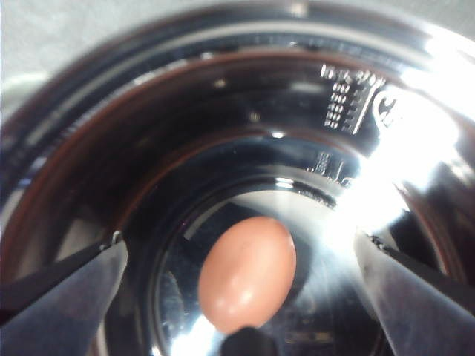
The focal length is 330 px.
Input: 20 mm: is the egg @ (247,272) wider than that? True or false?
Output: true
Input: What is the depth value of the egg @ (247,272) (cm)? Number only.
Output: 14.8
